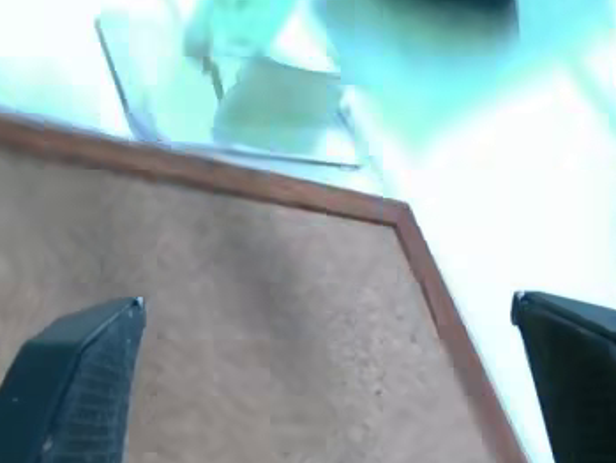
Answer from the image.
The spot at pixel 184,4 appears at a camera distance of 14.4 inches.
The straight-line distance between the spot at pixel 34,366 and the spot at pixel 274,99 is 10.9 inches.
Depth-wise, of the spot at pixel 110,285 and the spot at pixel 597,430, the nearer is the spot at pixel 597,430.
Measured from the camera, the spot at pixel 34,366 is 2.9 inches away.
